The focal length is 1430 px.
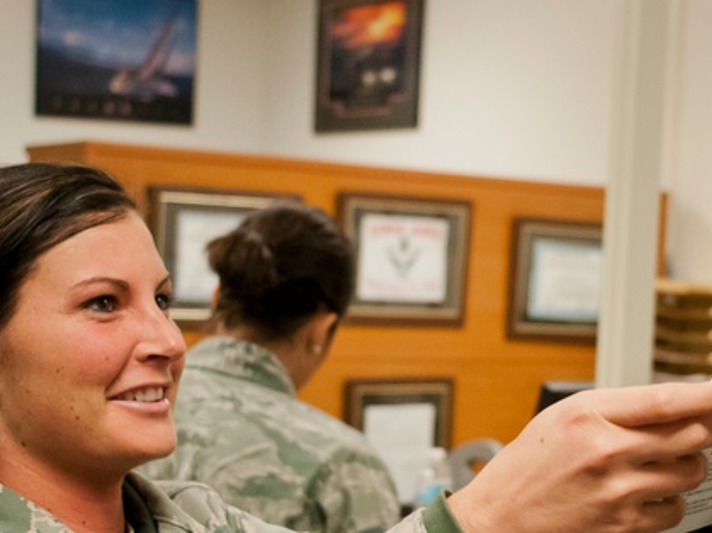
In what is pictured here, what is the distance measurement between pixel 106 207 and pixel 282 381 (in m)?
1.19

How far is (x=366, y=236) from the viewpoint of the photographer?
455 cm

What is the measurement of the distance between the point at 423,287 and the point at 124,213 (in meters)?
3.10

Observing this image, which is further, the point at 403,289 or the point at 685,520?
the point at 403,289

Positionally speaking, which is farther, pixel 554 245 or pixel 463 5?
pixel 463 5

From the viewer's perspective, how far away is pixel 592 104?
5.61m

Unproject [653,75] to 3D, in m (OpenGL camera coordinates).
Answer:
(0.40, 0.26, -1.92)

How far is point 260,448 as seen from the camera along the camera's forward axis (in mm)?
2612

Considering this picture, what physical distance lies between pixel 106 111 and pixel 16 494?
5.98 meters

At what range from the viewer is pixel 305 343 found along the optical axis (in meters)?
2.83

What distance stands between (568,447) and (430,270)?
3882 millimetres

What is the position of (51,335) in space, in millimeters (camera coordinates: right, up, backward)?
(-313, -72, -1524)

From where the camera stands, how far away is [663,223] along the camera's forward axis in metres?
5.14

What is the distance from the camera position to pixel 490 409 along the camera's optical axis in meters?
4.83

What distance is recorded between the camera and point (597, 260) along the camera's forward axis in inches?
198

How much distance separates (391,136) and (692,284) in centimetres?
226

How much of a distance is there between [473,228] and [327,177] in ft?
1.82

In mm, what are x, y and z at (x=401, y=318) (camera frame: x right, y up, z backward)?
(150, -168, -4638)

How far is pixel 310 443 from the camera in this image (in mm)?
2626

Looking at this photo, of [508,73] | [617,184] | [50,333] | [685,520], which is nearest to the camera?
[685,520]

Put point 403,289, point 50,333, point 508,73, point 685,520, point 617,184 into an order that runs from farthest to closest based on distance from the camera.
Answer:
1. point 508,73
2. point 403,289
3. point 617,184
4. point 50,333
5. point 685,520

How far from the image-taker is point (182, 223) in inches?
168

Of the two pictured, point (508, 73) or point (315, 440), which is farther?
point (508, 73)
